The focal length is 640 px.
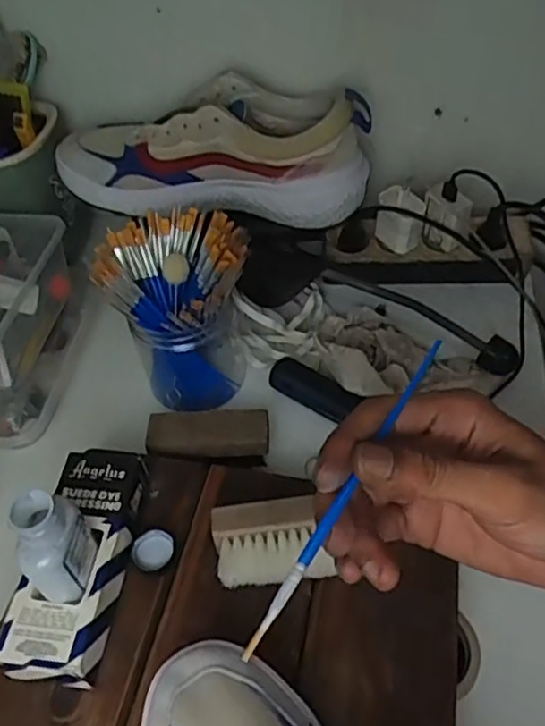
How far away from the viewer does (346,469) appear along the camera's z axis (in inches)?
10.47

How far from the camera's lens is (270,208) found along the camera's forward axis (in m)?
0.598

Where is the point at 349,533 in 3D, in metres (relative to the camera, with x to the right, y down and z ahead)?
(0.033, 0.074, 0.277)

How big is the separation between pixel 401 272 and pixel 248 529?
13.30 inches

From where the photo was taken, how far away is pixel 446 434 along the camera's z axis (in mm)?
296

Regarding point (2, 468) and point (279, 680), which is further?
point (2, 468)

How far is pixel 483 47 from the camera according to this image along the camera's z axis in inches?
19.34

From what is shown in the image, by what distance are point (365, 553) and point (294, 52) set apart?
0.571 meters

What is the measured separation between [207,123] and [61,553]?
0.371 meters

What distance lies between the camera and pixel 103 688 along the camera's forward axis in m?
0.378

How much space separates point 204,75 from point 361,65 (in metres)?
0.209

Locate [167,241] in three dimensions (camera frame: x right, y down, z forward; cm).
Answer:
(-8.7, -10.1, 52.9)

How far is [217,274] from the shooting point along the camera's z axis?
1.596ft

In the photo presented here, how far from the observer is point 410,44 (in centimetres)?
52.9

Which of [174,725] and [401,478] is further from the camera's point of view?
[174,725]

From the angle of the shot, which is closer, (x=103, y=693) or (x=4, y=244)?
(x=103, y=693)

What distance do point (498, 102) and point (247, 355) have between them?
1.048 ft

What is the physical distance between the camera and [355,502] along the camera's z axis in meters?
0.285

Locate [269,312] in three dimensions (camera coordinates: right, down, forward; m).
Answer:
(-0.003, -0.048, 0.613)

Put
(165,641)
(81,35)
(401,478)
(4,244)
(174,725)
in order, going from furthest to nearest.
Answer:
1. (81,35)
2. (4,244)
3. (165,641)
4. (174,725)
5. (401,478)

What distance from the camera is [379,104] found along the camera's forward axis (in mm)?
661

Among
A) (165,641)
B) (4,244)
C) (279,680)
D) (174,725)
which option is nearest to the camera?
(174,725)

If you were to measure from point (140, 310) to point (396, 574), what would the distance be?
0.308 m
